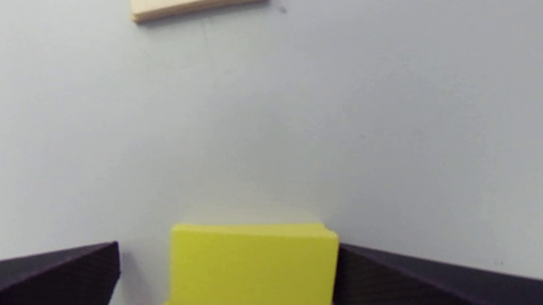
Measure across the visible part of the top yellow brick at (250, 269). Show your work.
Physical span ≈ 4.2 cm
Endpoints: (169, 269), (336, 269)
Apparent span = 336 − 169 = 167 px
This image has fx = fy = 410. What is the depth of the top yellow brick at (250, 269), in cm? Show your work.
Distance = focal length × physical span / apparent span = 410 × 4.2 / 167 = 10.3 cm
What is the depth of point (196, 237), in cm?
9.9
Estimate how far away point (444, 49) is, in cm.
10.8
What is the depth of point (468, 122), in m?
0.109
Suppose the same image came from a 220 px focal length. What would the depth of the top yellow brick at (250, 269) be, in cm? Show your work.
Distance = focal length × physical span / apparent span = 220 × 4.2 / 167 = 5.5 cm
